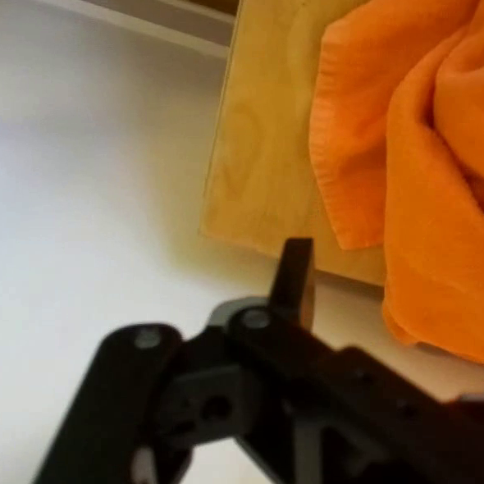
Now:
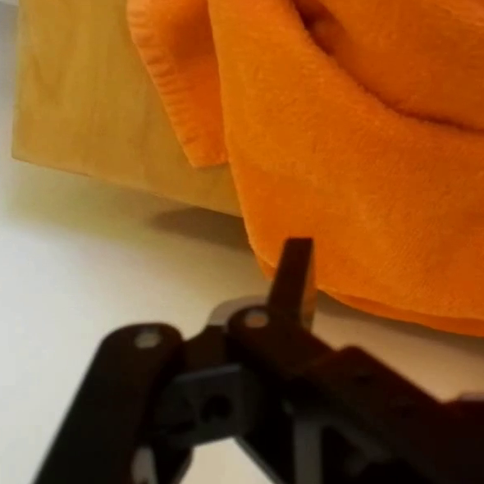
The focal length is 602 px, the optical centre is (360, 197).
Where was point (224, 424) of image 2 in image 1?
on the gripper
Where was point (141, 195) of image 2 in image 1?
hidden
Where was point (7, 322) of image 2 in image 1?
hidden
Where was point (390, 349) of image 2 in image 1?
[481, 383]
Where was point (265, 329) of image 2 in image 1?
on the gripper
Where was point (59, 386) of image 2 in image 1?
hidden
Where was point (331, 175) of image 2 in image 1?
[479, 293]
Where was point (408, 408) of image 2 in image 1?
on the gripper
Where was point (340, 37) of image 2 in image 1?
out of view
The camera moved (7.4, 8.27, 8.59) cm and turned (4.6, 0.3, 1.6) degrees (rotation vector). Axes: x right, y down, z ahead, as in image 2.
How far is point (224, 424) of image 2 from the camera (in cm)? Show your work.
Match in image 1: it moves with the camera, so can't triangulate
Depth ≈ 11.6 cm
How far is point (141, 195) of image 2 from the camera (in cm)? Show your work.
Match in image 1: hidden, so can't triangulate
Depth ≈ 42.6 cm
